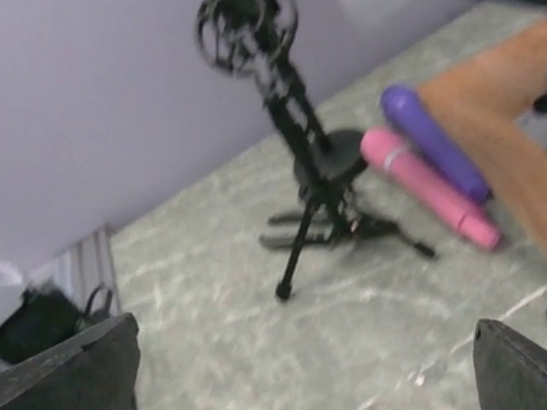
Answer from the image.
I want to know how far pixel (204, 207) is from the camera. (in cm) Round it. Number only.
88
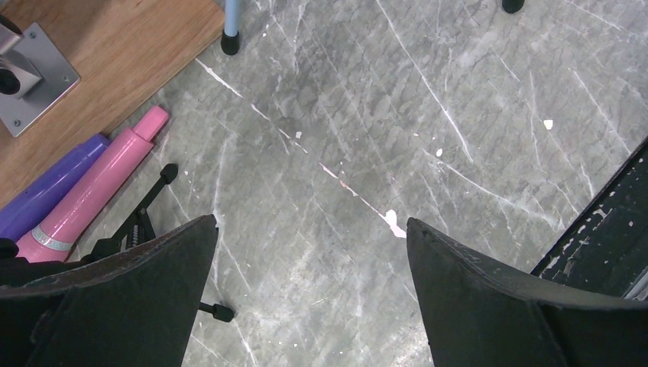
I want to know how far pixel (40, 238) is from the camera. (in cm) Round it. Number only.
32
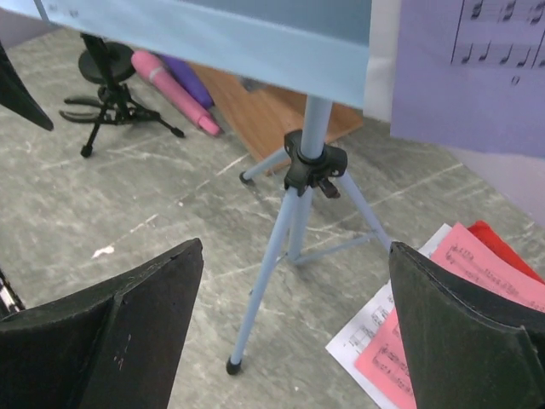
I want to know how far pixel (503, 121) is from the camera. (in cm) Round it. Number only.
13
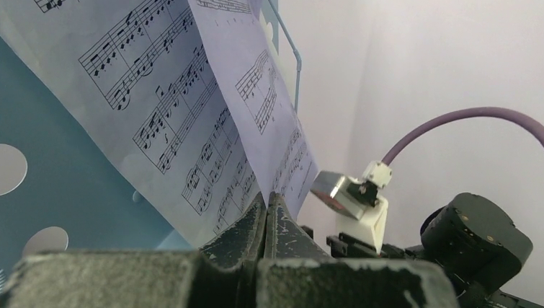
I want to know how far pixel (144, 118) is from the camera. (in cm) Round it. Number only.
16
